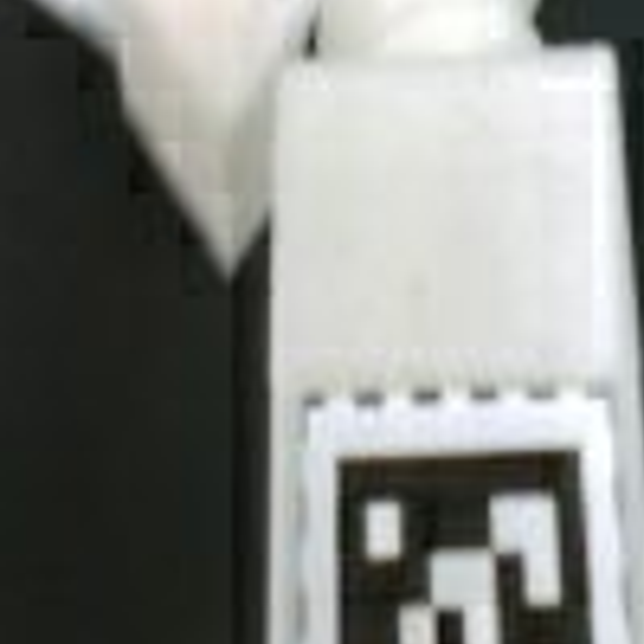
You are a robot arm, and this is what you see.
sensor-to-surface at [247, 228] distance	20 centimeters
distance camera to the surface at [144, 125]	20 centimeters
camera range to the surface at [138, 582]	19 centimeters
